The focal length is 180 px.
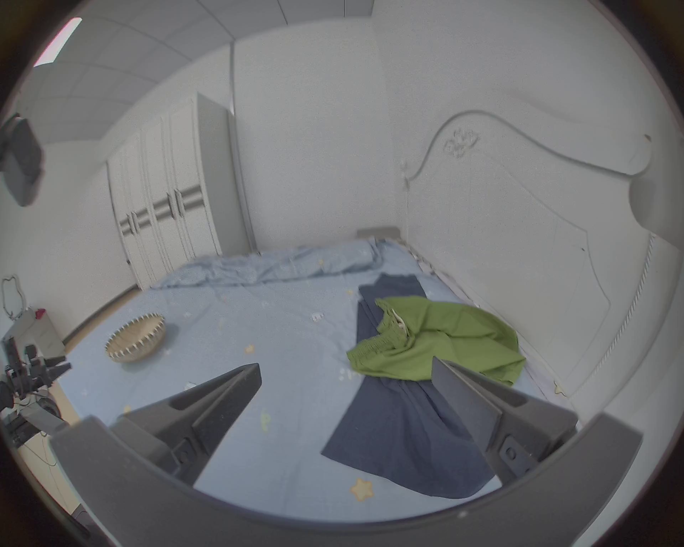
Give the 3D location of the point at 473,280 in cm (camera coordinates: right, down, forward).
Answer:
(45.6, 2.4, 55.0)

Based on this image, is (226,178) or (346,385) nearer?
(346,385)

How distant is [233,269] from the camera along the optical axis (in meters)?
0.971

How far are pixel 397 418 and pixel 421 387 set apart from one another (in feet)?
0.268

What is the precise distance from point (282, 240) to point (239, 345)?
1.562 meters

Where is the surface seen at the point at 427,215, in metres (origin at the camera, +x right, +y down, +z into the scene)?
(0.450, -0.304, 0.881)

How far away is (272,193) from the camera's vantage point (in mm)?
1724

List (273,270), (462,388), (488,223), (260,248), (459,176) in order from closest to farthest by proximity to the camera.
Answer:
(462,388)
(488,223)
(459,176)
(273,270)
(260,248)

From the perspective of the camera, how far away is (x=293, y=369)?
1.353ft

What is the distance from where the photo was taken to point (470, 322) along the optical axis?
0.427m

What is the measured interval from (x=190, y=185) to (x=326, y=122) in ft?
4.411

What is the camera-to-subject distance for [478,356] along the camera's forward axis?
0.334 m

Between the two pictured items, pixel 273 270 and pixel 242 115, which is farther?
pixel 242 115

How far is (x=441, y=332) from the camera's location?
42.3 centimetres

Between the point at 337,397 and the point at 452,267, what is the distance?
647 mm

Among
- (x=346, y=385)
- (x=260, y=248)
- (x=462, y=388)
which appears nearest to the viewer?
(x=462, y=388)

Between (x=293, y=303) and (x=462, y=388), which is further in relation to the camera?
(x=293, y=303)

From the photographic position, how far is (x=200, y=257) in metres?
1.389

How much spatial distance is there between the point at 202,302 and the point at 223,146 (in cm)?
158.8

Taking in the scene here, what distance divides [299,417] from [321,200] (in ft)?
5.800

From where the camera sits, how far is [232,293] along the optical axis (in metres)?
0.819

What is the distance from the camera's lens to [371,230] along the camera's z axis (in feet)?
5.600

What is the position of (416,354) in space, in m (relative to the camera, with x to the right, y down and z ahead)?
(0.160, 0.170, 0.354)
